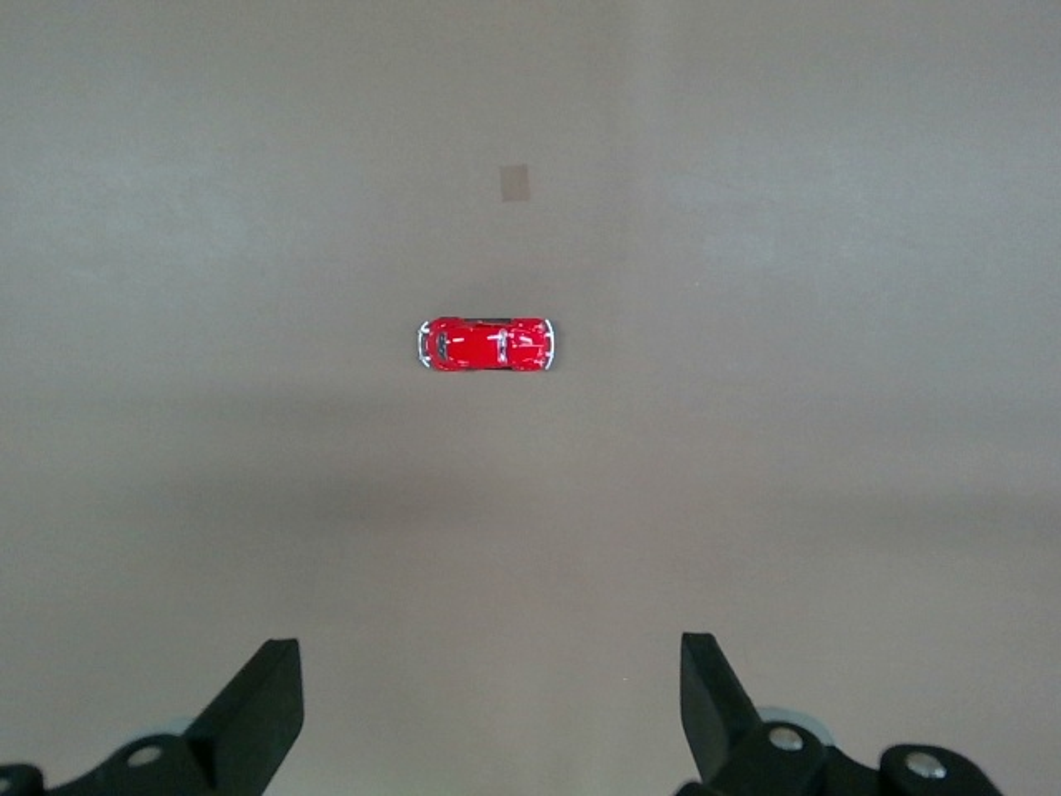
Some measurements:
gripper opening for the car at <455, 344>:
4.2 centimetres
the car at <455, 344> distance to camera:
53.3 centimetres
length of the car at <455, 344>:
11.7 centimetres
